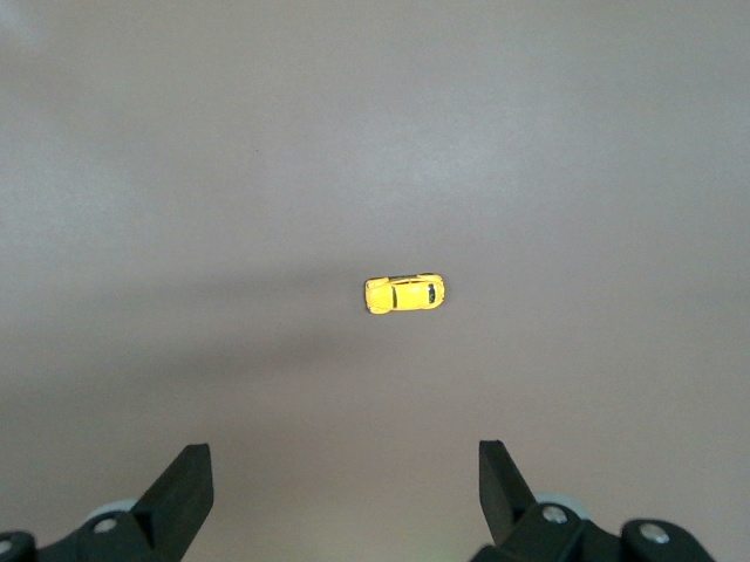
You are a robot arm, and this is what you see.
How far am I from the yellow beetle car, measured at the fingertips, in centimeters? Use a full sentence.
The Euclidean distance from the gripper fingertips to the yellow beetle car is 44.6 centimeters.
